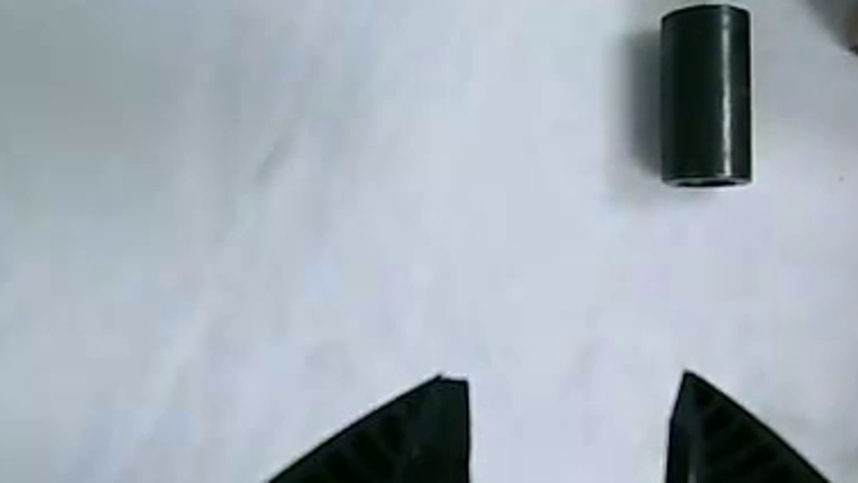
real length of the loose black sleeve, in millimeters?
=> 37 millimetres
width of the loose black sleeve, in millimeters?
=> 18 millimetres
